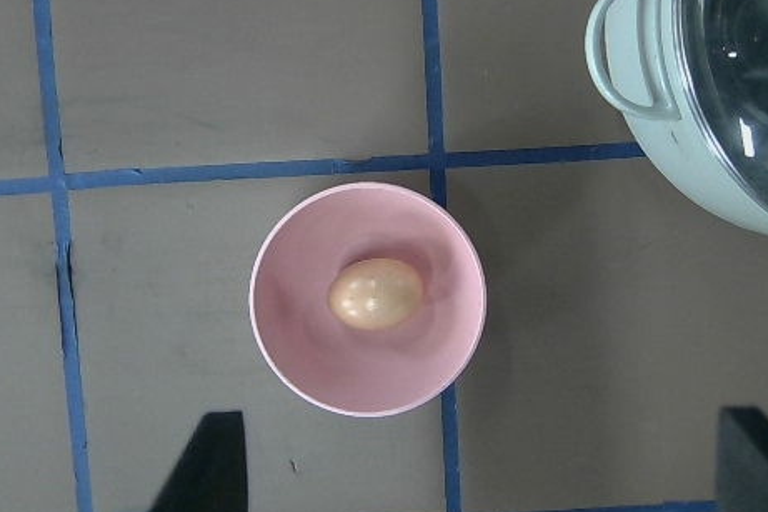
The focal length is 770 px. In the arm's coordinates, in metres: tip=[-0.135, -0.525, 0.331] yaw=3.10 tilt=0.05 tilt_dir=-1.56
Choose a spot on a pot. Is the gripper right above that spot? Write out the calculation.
Pot: pixel (653, 134)
Going straight down, the gripper lands at: (439, 224)
Error right in the image: about 0.113 m
Error up in the image: about 0.053 m
Image right, in the arm's axes = (cos(yaw), sin(yaw)) = (cos(3.10), sin(3.10)) = (-0.999, 0.042)
Image up, in the arm's axes = (-sin(yaw), cos(yaw)) = (-0.042, -0.999)
Move = error right * image right + error up * image up = 0.113 * (-0.999, 0.042) + 0.053 * (-0.042, -0.999) = (-0.115, -0.048) m
Goal = tip + move = (-0.135, -0.525) + (-0.115, -0.048) = (-0.250, -0.573) m
Distance to move = sqrt((-0.115)^2 + (-0.048)^2) = 0.125 m
Lined up (within 0.02 m)? 0.125 >= 0.02, so no
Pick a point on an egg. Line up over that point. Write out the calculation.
Egg: pixel (379, 296)
Going straight down, the gripper lands at: (439, 224)
Error right in the image: about -0.036 m
Error up in the image: about -0.048 m
Image right, in the arm's axes = (cos(yaw), sin(yaw)) = (cos(3.10), sin(3.10)) = (-0.999, 0.042)
Image up, in the arm's axes = (-sin(yaw), cos(yaw)) = (-0.042, -0.999)
Move = error right * image right + error up * image up = -0.036 * (-0.999, 0.042) + (-0.048) * (-0.042, -0.999) = (0.038, 0.046) m
Goal = tip + move = (-0.135, -0.525) + (0.038, 0.046) = (-0.097, -0.479) m
Distance to move = sqrt(0.038^2 + 0.046^2) = 0.060 m
Already lined up (within 0.02 m)? 0.060 >= 0.02, so no
